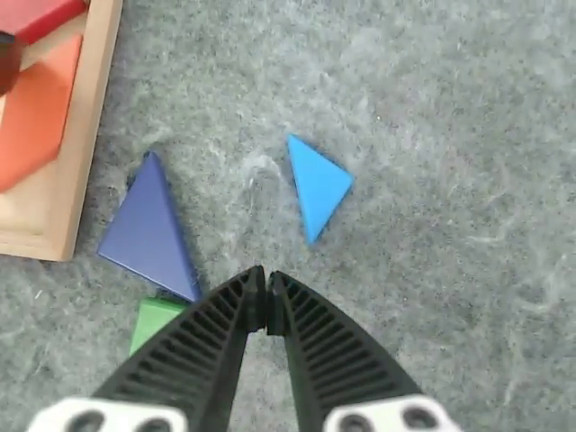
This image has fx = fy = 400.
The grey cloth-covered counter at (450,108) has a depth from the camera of 189 millimeters.
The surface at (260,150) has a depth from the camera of 182 millimeters.
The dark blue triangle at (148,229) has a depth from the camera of 169 millimeters.
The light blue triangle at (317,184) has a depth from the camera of 175 millimeters.
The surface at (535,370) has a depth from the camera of 182 millimeters.
